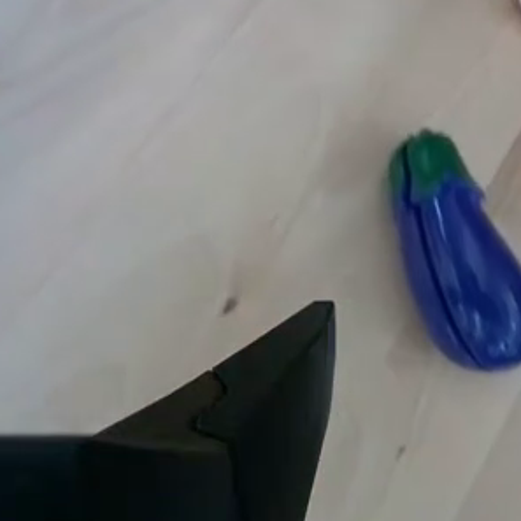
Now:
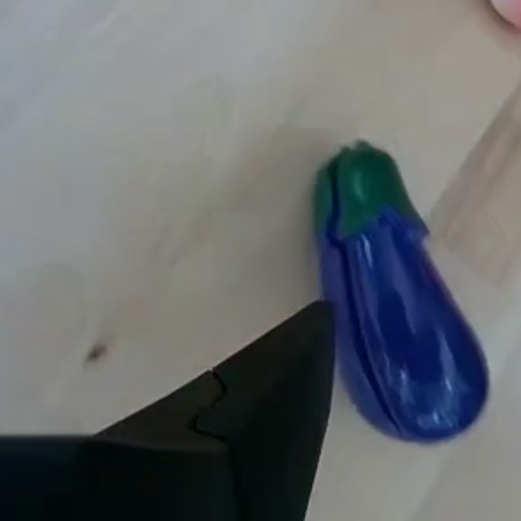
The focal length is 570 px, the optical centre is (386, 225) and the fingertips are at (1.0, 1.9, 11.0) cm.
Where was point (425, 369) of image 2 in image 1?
[491, 309]
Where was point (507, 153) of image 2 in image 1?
out of view
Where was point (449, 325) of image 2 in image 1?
[510, 273]
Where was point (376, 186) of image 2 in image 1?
[438, 161]
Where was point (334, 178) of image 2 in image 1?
[404, 157]
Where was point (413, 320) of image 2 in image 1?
[478, 268]
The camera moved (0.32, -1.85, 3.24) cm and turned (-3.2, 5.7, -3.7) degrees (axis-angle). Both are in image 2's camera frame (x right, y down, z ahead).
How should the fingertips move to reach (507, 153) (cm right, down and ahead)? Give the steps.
Match in image 1: out of view, so can't triangulate
Estimated depth: about 17.0 cm
Right of the camera = (x - centre x) * depth / focal length = (507 - 386) * 17.0 / 570 = 3.6 cm
Down from the camera = (y - centre y) * depth / focal length = (153 - 225) * 17.0 / 570 = -2.1 cm
Offset = (right, down, depth) - fingertips = (3.6, -2.1, 17.0) - (1.0, 1.9, 11.0) = (2.6, -4.0, 6.0) cm
Between the fingers? no
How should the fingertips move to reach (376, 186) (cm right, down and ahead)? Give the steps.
Match in image 1: (438, 161)
Lens distortion: small
Without the rotation = (438, 161) rotated by (3.2, -5.7, 3.7) degrees = (386, 131)
Disparity in y = 131 - 186 = -55 px
Pixels from centre = 131 - 225 = -94 px
Depth = (focal length * move down - pixels from centre * move ahead) / disparity = (570 * (-1.85) - (-94) * 3.24) / (-55) = (-1054.5 - (-304.56)) / (-55) = -749.94 / (-55) = 13.6 cm
Right of the camera = (x - centre x) * depth / focal length = (376 - 386) * 13.6 / 570 = -0.2 cm
Down from the camera = (y - centre y) * depth / focal length = (186 - 225) * 13.6 / 570 = -0.9 cm
Offset = (right, down, depth) - fingertips = (-0.2, -0.9, 13.6) - (1.0, 1.9, 11.0) = (-1.2, -2.8, 2.6) cm
Between the fingers? no
